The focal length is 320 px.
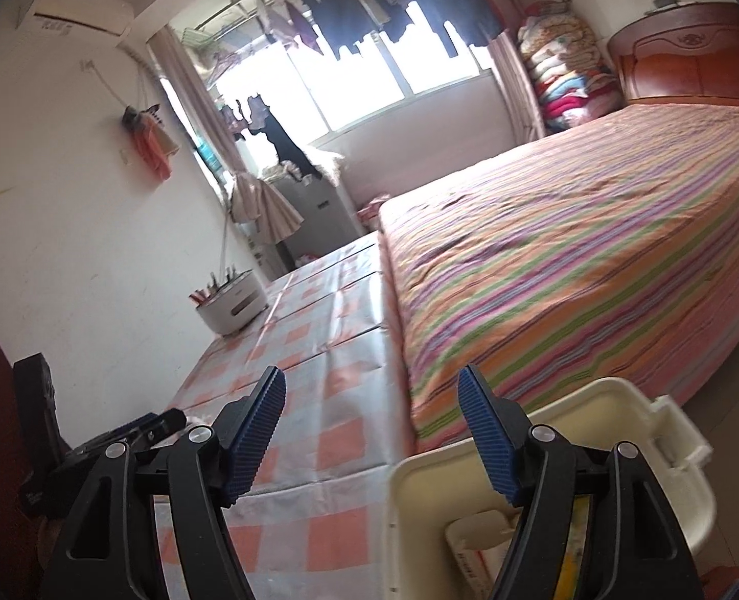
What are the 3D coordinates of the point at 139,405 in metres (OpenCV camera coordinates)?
(-0.654, 0.303, 0.683)

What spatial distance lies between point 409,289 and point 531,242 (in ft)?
0.76

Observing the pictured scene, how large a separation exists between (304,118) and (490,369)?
2.73 meters

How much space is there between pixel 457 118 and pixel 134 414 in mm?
2932

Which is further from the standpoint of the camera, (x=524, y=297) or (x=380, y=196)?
(x=380, y=196)

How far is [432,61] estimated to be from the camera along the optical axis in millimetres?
2177

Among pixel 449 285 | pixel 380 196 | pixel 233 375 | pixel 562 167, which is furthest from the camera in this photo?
pixel 380 196

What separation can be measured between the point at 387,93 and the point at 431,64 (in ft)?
1.72

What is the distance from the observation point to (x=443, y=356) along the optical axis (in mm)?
348

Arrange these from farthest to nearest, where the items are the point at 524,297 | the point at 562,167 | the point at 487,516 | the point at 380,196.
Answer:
the point at 380,196
the point at 562,167
the point at 524,297
the point at 487,516

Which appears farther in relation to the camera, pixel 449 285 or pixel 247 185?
pixel 247 185

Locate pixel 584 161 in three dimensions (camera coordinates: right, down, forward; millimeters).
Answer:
(622, -398, 684)

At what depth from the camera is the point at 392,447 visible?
265 mm

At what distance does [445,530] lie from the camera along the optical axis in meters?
0.25

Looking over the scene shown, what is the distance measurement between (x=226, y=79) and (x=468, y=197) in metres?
2.63

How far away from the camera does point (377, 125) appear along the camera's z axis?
2.40 m

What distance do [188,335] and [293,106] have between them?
7.352 ft

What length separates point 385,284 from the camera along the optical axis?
2.125ft

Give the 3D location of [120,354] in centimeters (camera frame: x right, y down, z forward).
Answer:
(-71.8, 16.0, 68.9)

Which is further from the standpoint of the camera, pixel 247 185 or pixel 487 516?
pixel 247 185

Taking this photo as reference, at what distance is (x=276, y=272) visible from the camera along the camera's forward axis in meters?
1.99

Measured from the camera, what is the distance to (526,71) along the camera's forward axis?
1.88 meters

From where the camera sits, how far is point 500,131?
2.36m
